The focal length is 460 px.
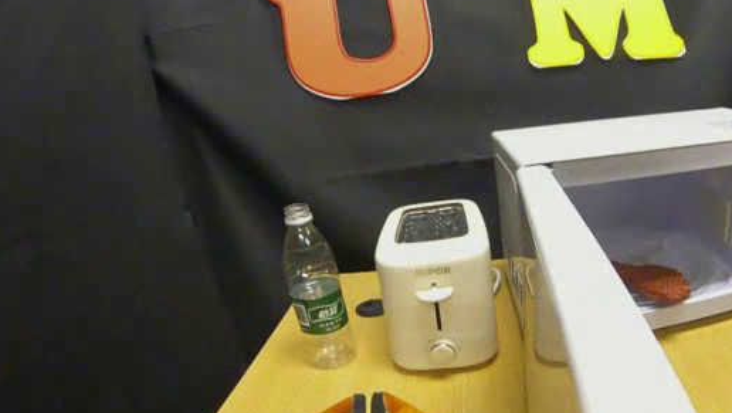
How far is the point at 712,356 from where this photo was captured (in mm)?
344

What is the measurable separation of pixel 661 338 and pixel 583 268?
0.348 m

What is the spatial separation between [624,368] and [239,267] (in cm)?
80.7

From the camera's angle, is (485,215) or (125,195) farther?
(485,215)

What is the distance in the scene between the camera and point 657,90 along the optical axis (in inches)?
28.70

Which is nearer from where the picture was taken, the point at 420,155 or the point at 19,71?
the point at 19,71

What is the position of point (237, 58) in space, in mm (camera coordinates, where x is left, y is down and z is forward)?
(228, -294, 738)

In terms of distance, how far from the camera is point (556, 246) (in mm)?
208

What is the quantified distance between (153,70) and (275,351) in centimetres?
58.1

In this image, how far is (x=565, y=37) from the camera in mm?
733

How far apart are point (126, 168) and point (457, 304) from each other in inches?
22.44

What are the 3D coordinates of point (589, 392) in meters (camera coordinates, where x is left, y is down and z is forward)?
(-0.060, 0.058, 0.103)

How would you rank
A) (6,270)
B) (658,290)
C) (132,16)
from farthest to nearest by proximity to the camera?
(132,16), (6,270), (658,290)

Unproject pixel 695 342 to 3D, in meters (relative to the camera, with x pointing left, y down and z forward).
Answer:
(-0.355, 0.170, 0.375)

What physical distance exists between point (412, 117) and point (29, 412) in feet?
2.819

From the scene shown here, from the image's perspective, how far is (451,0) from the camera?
73.0 centimetres

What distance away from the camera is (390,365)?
49.0 centimetres

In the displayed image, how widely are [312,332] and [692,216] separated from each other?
1.786 feet

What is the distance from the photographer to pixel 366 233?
2.666 ft

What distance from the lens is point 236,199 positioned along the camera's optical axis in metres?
0.818

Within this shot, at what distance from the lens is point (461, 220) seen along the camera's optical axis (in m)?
0.520

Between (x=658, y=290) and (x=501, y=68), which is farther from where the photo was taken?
(x=501, y=68)

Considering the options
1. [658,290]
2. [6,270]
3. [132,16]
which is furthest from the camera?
[132,16]
